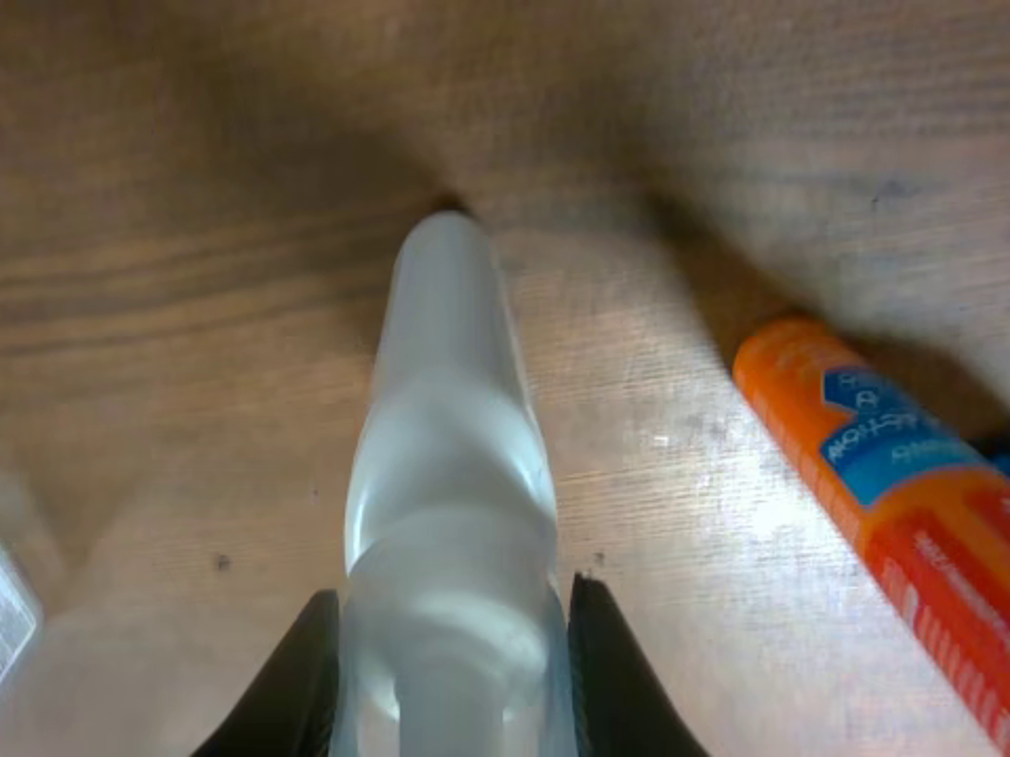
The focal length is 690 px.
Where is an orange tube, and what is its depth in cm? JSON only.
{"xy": [979, 566], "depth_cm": 10.4}
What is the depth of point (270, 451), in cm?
21.2
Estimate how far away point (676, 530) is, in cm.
21.4
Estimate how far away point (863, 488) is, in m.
0.128
